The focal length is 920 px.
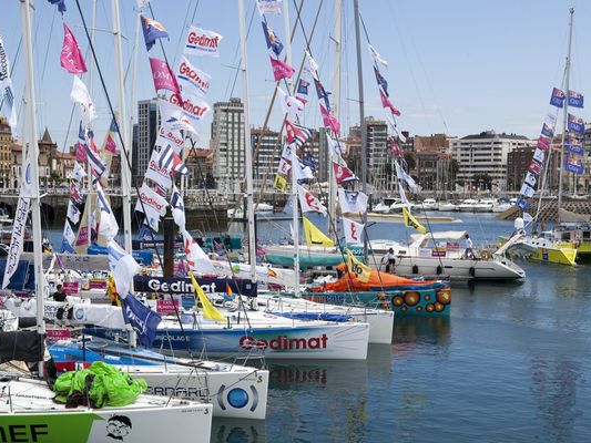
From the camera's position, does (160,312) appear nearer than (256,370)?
No

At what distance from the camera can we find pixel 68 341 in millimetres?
23947

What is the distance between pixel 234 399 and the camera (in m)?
22.1

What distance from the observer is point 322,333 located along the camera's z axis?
28884 millimetres

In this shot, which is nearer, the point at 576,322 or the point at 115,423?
the point at 115,423

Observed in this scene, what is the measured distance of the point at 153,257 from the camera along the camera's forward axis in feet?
157

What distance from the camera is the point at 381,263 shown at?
49701 millimetres

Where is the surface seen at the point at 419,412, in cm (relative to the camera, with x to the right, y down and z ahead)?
(331, 510, 2448)

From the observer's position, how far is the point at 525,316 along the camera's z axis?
1630 inches

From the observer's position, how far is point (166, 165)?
24.0 m

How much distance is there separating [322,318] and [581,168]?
4348cm

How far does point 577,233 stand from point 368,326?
44805mm

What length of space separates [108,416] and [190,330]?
32.1ft

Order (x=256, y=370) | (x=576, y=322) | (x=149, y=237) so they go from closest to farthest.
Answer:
(x=256, y=370)
(x=576, y=322)
(x=149, y=237)

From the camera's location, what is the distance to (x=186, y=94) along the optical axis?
994 inches

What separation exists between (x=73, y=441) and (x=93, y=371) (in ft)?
4.64

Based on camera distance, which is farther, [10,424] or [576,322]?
[576,322]

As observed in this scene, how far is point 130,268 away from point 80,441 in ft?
13.2

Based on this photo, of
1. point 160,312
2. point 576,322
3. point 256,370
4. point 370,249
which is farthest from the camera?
point 370,249

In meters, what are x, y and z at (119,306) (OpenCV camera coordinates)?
(-5.03, 2.42, 26.08)

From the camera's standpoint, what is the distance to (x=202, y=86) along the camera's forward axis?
25368 millimetres

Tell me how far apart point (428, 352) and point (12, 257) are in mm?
16404

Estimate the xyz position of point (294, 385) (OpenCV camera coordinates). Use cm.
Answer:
(-3, 482, 2683)
